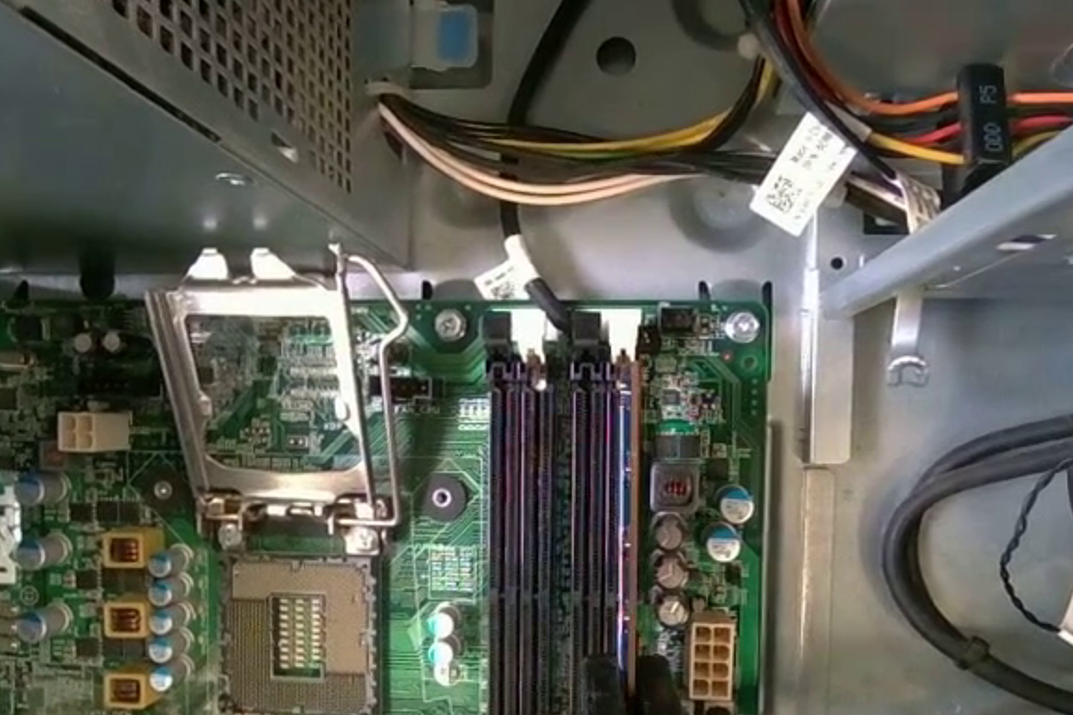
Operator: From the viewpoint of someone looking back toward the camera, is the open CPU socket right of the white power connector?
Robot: Yes.
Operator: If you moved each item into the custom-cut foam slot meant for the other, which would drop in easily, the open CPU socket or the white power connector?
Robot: The white power connector.
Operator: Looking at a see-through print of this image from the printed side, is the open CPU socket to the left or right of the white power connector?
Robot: Left.
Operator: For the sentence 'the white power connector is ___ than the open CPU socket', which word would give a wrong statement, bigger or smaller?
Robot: Bigger.
